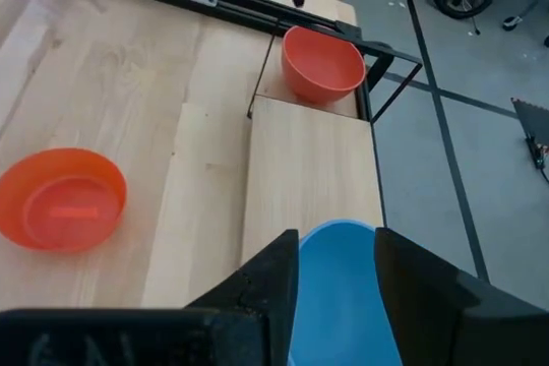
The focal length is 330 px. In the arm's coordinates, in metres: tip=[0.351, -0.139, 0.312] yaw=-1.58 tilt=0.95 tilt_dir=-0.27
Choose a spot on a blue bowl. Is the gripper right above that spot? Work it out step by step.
Blue bowl: at (341, 325)
Going straight down, the gripper lands at: (216, 340)
Offset right in the image ≈ 0.116 m
Offset up in the image ≈ 0.011 m
Image right, in the arm's axes = (cos(yaw), sin(yaw)) = (cos(-1.58), sin(-1.58)) = (-0.009, -1.000)
Image up, in the arm's axes = (-sin(yaw), cos(yaw)) = (1.000, -0.009)
Move = offset right * image right + offset up * image up = 0.116 * (-0.009, -1.000) + 0.011 * (1.000, -0.009) = (0.010, -0.116) m
Goal = tip + move = (0.351, -0.139) + (0.010, -0.116) = (0.361, -0.255) m
Length of the move = sqrt(0.010^2 + (-0.116)^2) = 0.116 m
Lined up (within 0.02 m)? 0.116 >= 0.02, so no
